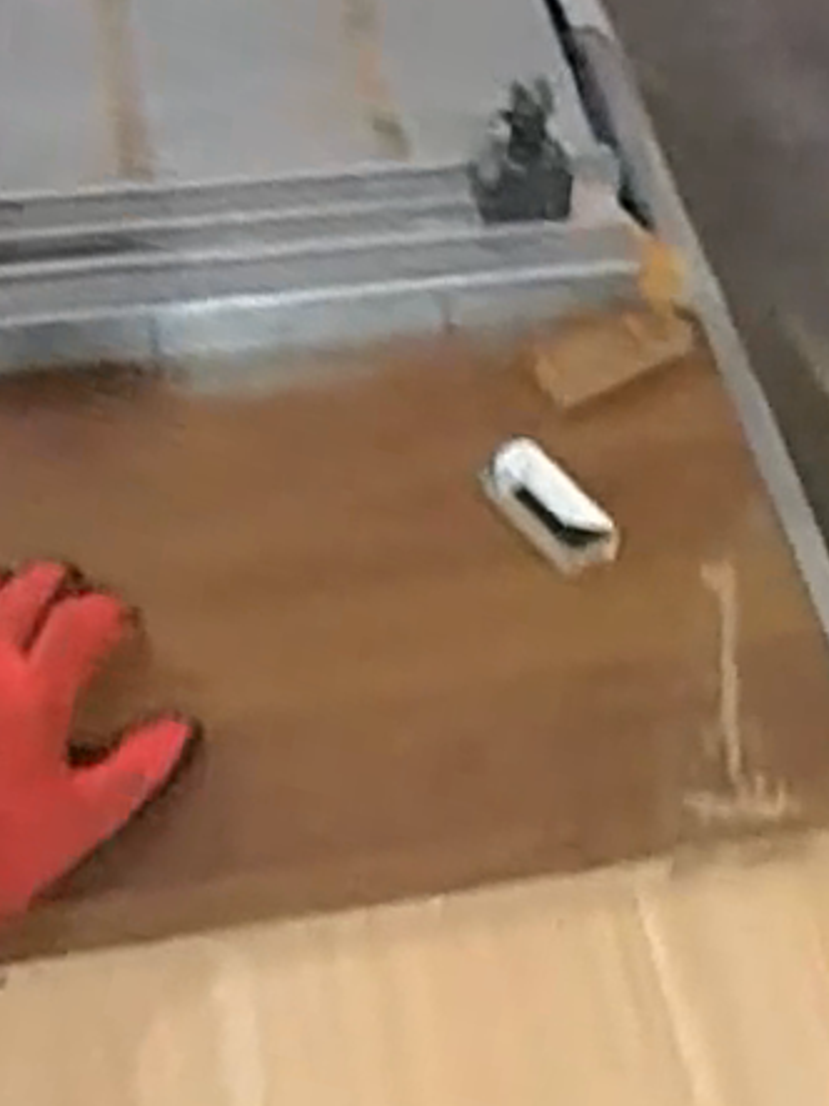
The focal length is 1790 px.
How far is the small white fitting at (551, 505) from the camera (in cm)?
83.0
